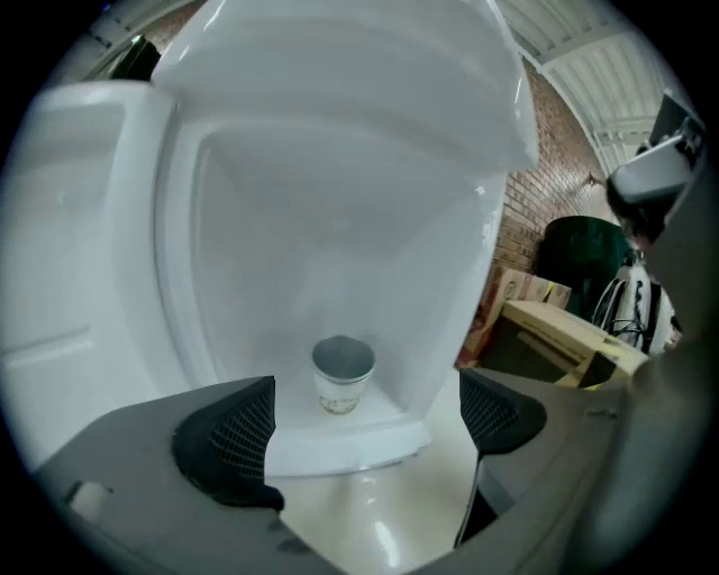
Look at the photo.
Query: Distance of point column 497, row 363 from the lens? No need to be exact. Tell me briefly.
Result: Roughly 34 cm.
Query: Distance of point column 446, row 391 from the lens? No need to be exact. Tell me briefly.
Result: Roughly 35 cm.
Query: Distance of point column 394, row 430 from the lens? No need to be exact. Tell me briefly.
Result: Roughly 24 cm.
